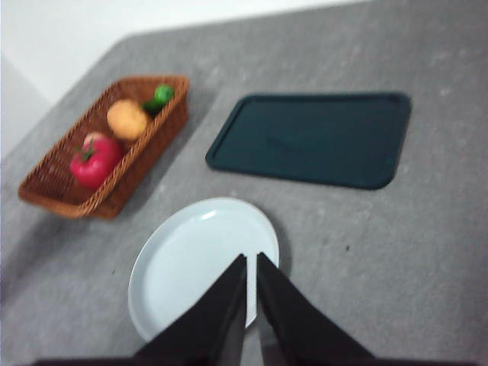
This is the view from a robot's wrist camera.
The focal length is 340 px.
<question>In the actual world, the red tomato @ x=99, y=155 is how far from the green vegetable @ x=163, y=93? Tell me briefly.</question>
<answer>It comes to 0.139m.</answer>
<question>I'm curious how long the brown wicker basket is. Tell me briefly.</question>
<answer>Estimated 0.287m.</answer>
